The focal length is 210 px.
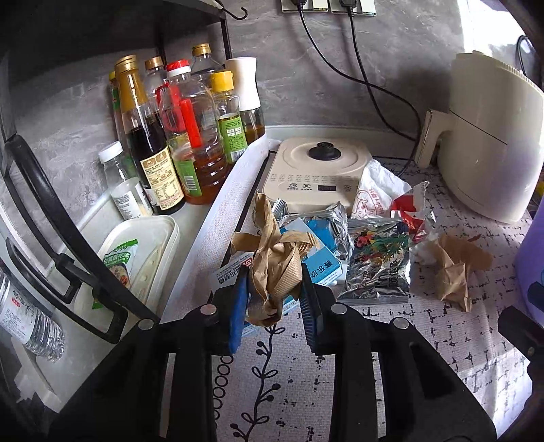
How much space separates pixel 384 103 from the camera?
1.090ft

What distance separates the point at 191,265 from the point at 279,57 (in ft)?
1.277

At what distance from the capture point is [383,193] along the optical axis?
22.6 centimetres

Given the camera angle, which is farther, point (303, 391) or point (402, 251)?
point (402, 251)

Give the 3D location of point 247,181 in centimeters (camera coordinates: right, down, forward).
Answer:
(-3.8, -5.8, 32.8)

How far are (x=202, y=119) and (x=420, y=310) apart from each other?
335 millimetres

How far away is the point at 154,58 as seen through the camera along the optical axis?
245mm

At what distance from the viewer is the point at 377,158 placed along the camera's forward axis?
1.227 feet

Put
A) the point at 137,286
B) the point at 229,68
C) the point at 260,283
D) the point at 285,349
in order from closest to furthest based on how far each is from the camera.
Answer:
the point at 260,283 → the point at 285,349 → the point at 137,286 → the point at 229,68

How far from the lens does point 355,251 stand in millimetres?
190

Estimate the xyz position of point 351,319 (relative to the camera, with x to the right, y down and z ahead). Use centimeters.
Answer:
(3.1, 3.9, 7.0)

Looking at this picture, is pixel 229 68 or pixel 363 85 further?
pixel 363 85

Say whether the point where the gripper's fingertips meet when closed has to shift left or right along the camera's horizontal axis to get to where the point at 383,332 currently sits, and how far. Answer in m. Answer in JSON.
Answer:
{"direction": "right", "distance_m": 0.044}

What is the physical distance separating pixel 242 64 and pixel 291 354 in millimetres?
394

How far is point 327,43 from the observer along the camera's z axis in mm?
280

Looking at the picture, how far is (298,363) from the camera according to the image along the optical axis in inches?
5.34

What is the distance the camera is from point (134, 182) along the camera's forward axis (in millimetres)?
263

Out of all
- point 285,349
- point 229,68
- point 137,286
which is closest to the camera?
point 285,349

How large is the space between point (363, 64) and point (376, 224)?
322 millimetres

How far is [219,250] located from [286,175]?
141 mm

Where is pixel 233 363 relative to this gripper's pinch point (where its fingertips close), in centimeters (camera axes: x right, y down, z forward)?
(-3.1, 8.4, 0.8)

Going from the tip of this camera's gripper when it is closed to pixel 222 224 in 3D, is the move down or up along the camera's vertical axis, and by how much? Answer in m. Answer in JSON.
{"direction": "up", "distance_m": 0.027}

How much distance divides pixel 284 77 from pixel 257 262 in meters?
0.383

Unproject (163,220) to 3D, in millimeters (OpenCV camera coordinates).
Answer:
(-152, 3, 265)

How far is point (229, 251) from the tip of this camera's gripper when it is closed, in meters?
0.116

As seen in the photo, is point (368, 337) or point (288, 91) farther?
point (288, 91)

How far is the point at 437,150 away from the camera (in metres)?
0.316
